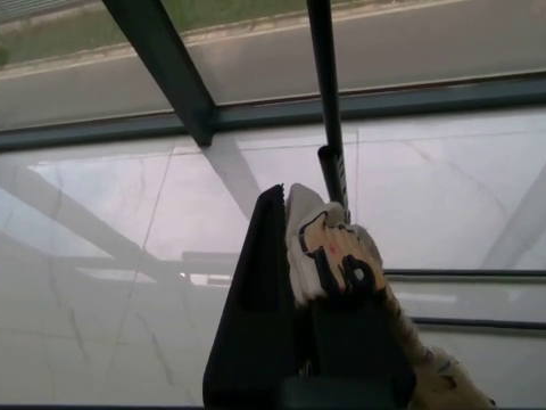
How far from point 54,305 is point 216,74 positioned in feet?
3.616

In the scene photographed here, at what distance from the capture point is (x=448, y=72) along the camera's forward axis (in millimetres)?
1364

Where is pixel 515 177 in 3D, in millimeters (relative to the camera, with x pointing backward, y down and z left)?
(-1218, -88, -770)

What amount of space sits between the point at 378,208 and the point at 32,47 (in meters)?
1.455

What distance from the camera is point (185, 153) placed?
159.3 centimetres

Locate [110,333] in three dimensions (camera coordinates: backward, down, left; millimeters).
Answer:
(-1278, 451, 571)

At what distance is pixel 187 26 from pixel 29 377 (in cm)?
136.3

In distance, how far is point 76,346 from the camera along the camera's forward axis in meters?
1.282

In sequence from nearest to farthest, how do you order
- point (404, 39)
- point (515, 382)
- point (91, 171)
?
point (515, 382), point (404, 39), point (91, 171)

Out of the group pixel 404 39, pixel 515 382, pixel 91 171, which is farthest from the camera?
pixel 91 171

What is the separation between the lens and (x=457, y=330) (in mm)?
1056

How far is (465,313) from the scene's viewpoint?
1.069 meters

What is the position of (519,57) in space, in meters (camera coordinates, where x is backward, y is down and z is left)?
(-1.293, -0.497, -0.828)

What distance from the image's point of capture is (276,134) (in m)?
1.528

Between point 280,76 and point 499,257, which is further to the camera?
point 280,76

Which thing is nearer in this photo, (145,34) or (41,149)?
(145,34)

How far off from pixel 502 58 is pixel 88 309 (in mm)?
1711

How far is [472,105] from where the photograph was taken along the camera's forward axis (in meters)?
1.355

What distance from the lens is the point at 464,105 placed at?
1359mm

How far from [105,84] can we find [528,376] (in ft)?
5.798

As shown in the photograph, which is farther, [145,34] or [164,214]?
[164,214]

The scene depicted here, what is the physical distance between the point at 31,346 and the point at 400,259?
134.6 cm

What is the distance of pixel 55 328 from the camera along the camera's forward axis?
1.333 m
